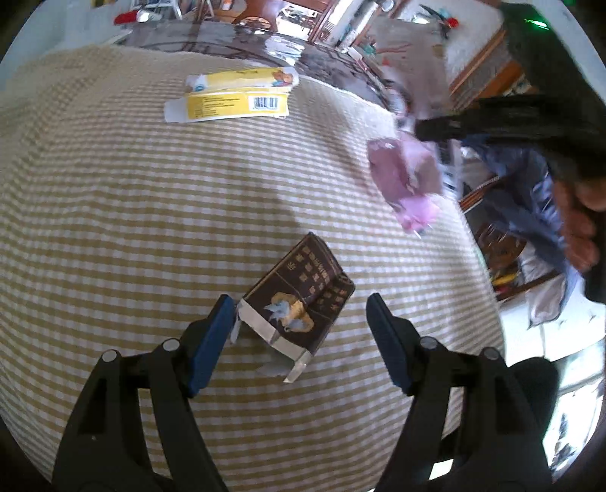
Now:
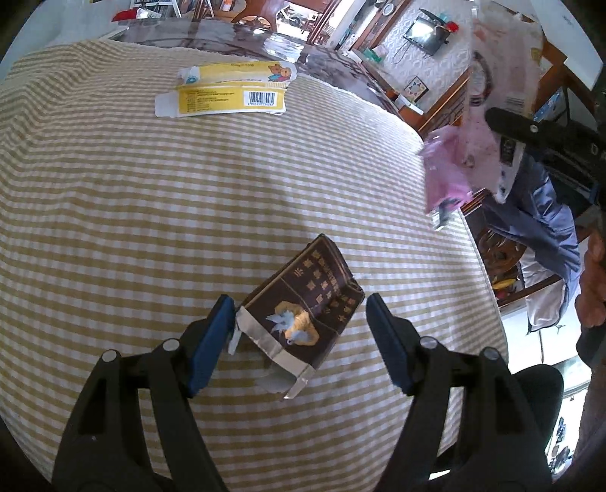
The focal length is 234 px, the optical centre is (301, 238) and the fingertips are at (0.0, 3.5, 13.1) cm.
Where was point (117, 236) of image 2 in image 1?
[136, 236]
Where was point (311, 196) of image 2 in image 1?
[314, 196]
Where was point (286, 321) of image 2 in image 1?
[282, 310]
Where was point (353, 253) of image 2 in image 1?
[353, 248]
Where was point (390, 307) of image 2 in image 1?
[388, 300]
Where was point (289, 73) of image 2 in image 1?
[292, 79]
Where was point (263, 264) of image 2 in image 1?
[270, 259]
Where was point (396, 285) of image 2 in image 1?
[394, 278]
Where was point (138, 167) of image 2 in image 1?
[152, 171]
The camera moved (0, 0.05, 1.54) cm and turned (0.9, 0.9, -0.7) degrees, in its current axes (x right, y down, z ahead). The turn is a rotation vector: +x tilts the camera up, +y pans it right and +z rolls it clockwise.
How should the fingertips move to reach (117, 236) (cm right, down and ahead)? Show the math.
Match in image 1: (136, 236)
Lens distortion: too large to triangulate
Depth ~ 11.1 cm
Right of the camera ~ -11.2 cm
Down from the camera ~ -0.1 cm
From the fingertips = (right, down, depth) - fingertips = (-11.2, -0.1, 11.1) - (0.0, 3.5, 13.1) = (-11.2, -3.6, -2.0) cm
Between the fingers? no
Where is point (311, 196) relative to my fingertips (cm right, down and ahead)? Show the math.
Match in image 1: (314, 196)
Lens distortion: small
Corrected for the turn = (314, 196) rotated by (-0.9, -0.9, 0.7) degrees = (311, 200)
Disparity in y = 200 - 196 = 4 px, too small to triangulate
Depth ~ 19.2 cm
Right of the camera = (x - centre x) * depth / focal length = (311 - 301) * 19.2 / 234 = 0.8 cm
Down from the camera = (y - centre y) * depth / focal length = (196 - 238) * 19.2 / 234 = -3.4 cm
From the fingertips = (right, down, depth) - fingertips = (0.8, -3.4, 19.2) - (0.0, 3.5, 13.1) = (0.8, -6.9, 6.1) cm
Between the fingers? no
